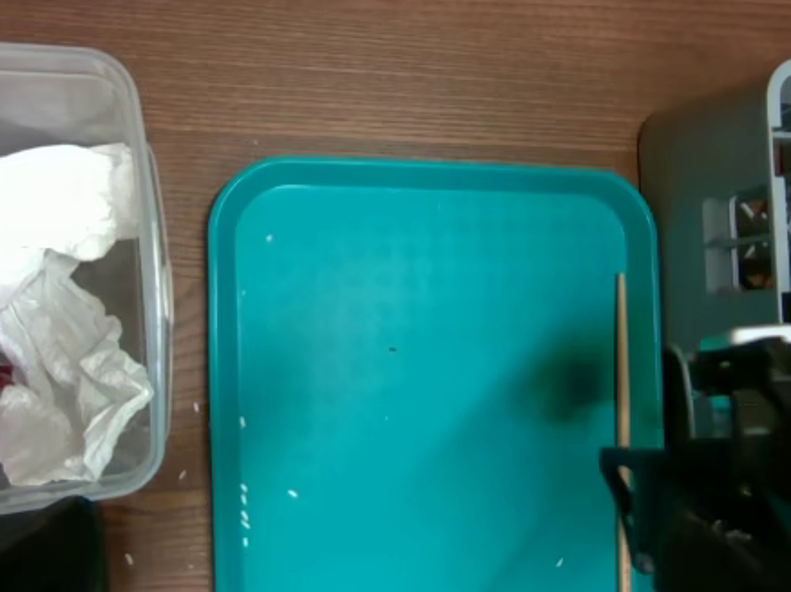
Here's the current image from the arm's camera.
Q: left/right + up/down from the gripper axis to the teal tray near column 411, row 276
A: Right 0.7 in, down 2.7 in.
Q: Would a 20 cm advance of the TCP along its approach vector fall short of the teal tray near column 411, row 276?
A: Yes.
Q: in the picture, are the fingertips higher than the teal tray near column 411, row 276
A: No.
